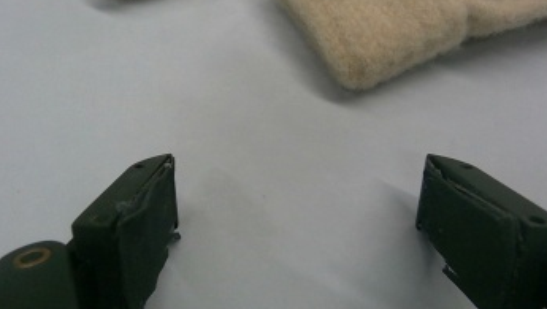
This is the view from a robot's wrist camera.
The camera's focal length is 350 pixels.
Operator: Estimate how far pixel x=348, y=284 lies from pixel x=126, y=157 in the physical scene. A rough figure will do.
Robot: approx. 8 cm
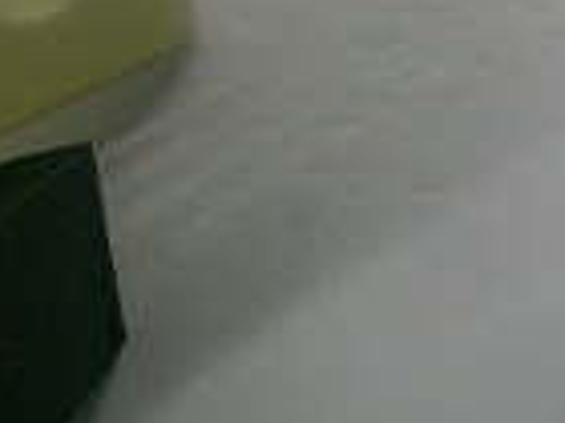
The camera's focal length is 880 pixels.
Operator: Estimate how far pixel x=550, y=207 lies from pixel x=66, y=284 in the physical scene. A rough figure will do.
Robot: approx. 5 cm
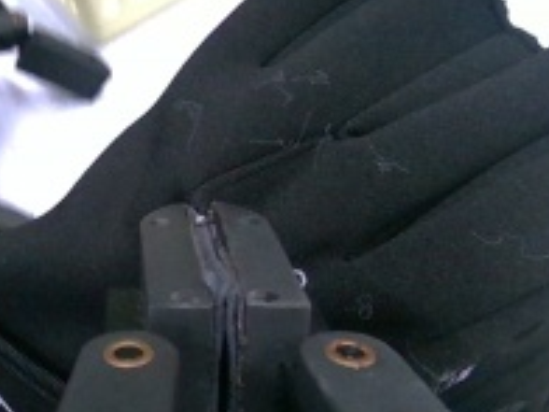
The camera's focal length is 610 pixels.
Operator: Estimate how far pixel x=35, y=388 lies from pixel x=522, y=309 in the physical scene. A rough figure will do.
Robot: approx. 12 cm
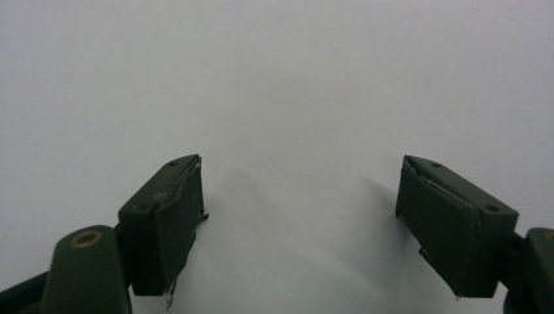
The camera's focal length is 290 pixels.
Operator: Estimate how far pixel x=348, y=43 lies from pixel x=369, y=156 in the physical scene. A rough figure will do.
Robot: approx. 7 cm
